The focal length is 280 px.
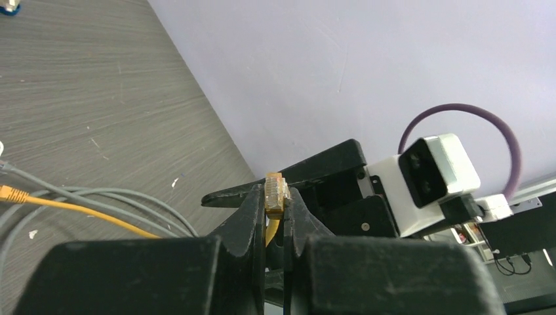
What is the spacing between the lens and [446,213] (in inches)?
7.35

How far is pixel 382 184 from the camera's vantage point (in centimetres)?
22.1

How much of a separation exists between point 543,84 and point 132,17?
92.0 centimetres

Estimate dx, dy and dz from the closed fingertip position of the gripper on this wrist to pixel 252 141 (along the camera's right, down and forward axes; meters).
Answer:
(-0.070, -0.068, 0.650)

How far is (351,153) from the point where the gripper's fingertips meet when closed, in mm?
88

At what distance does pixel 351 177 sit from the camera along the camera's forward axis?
8.88 inches

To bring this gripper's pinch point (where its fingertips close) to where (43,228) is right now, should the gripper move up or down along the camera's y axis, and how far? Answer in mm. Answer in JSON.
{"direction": "down", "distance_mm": 60}

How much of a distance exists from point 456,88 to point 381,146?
0.693ft

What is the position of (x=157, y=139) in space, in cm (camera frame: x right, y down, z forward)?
(-22.7, -3.8, 53.2)

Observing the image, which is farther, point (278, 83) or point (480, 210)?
point (278, 83)

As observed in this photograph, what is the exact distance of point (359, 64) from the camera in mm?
680

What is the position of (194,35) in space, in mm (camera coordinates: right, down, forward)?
(-220, -328, 743)

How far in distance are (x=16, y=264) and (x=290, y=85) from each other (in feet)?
2.012

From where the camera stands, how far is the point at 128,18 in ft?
2.028

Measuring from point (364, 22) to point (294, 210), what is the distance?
0.668 m

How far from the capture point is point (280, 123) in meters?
0.766

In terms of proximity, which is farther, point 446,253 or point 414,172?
point 414,172

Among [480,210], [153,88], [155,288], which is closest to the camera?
[155,288]

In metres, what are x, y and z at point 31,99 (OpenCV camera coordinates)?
(-0.320, -0.078, 0.363)

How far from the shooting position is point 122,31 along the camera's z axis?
0.580 meters

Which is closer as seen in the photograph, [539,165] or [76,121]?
[76,121]

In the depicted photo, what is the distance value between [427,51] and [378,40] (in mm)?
111

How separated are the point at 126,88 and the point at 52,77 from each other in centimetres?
12.4

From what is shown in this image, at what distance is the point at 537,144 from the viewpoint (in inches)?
25.46

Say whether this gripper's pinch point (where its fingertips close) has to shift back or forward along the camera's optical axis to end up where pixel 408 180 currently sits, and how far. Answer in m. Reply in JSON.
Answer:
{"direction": "forward", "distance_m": 0.061}

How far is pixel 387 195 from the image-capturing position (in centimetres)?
21.8

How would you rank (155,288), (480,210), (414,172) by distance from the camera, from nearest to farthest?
(155,288), (480,210), (414,172)
